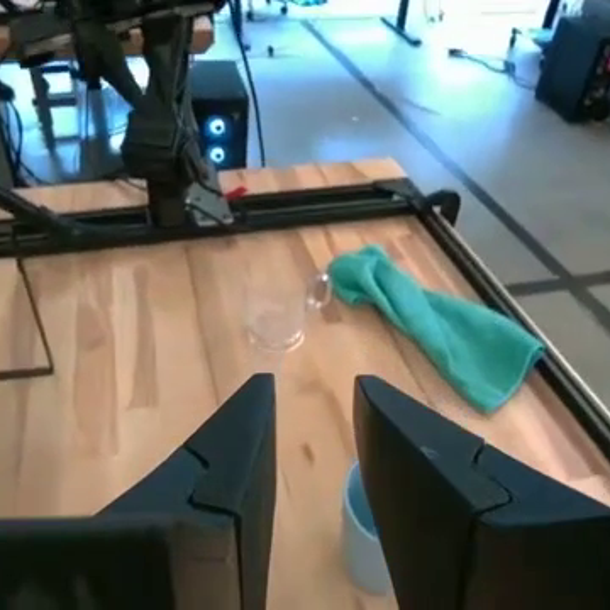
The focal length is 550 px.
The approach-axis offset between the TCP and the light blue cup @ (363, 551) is 19.6 cm.
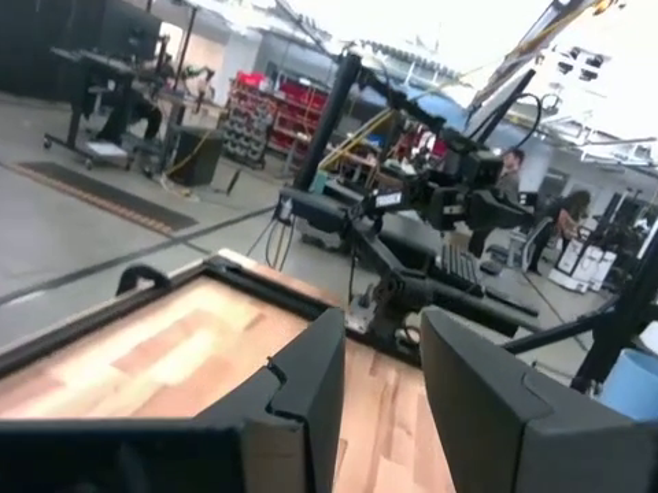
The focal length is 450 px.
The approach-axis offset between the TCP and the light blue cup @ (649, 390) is 26.2 cm.
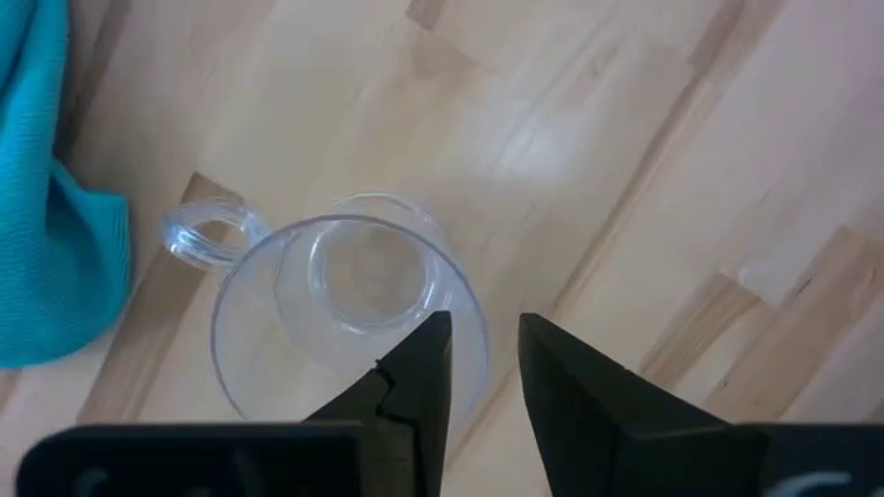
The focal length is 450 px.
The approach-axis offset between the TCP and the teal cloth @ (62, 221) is 6.3 cm.
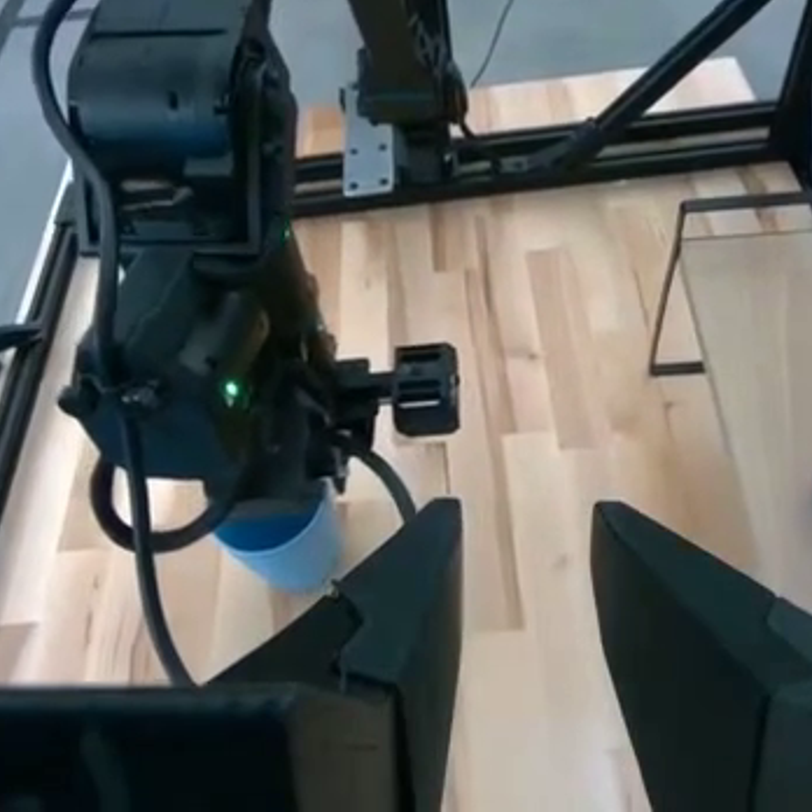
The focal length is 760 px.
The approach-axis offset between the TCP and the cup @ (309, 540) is 32.9 cm.
